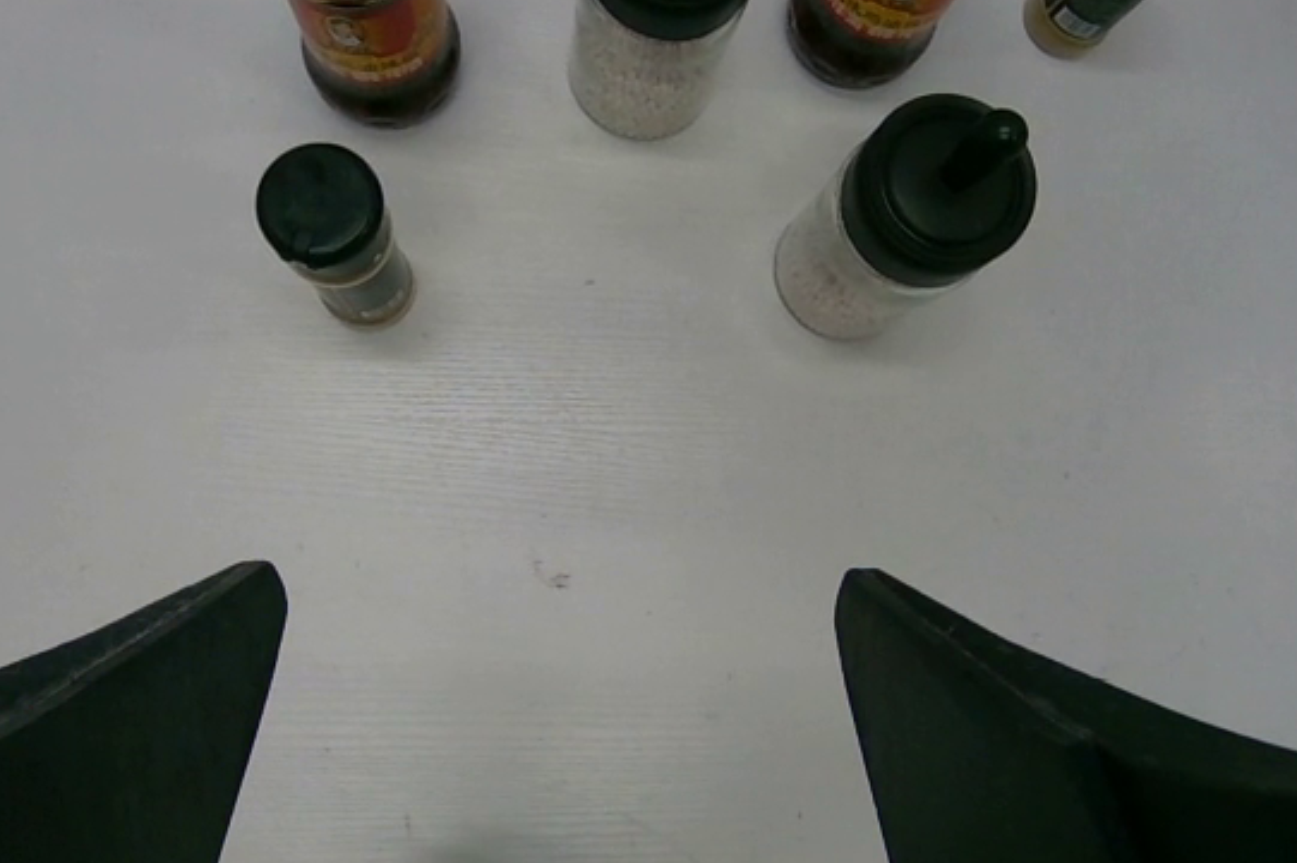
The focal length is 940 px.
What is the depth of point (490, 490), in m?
0.396
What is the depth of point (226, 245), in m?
0.395
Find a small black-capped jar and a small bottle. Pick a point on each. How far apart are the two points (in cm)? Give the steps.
Small black-capped jar: at (324, 219), depth: about 29.4 cm
Small bottle: at (931, 197), depth: about 30.5 cm
Offset in the image plane: about 19.5 cm
Depth offset = 30.5 - 29.4 = 1.1 cm
Straight-line distance = sqrt(offset in the image plane^2 + depth offset^2) = sqrt(19.5^2 + 1.1^2) = 19.5 cm
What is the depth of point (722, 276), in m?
0.411
